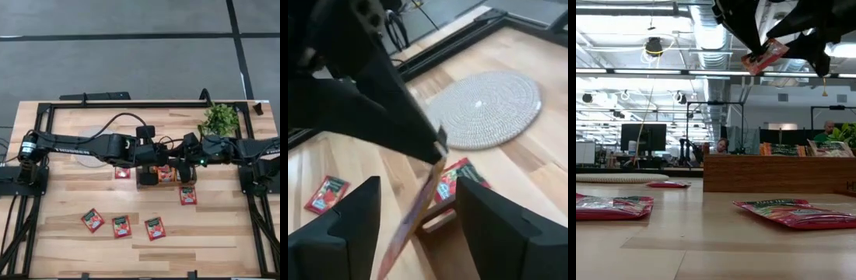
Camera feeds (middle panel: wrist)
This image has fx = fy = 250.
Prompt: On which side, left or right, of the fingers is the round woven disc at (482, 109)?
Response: The round woven disc at (482, 109)? right.

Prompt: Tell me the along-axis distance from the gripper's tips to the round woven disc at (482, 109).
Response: 13.0 in ahead.

